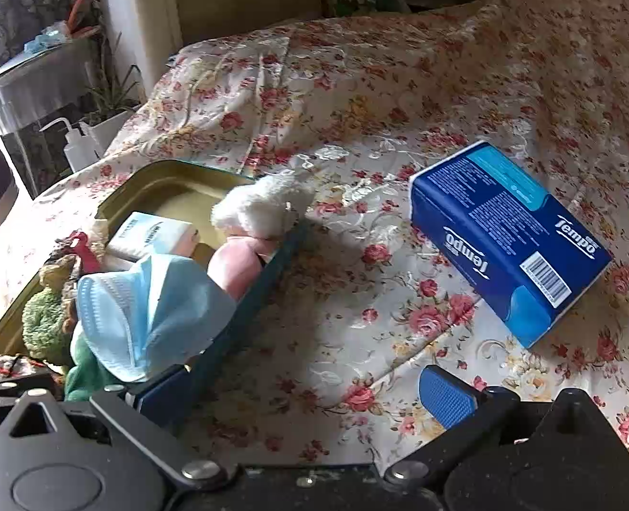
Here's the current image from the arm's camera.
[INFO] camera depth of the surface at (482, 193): 25.5 cm
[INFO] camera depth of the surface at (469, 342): 25.3 cm
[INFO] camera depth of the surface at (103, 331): 17.0 cm
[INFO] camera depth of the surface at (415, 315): 27.3 cm
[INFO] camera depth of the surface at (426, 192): 27.4 cm
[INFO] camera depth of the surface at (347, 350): 26.3 cm
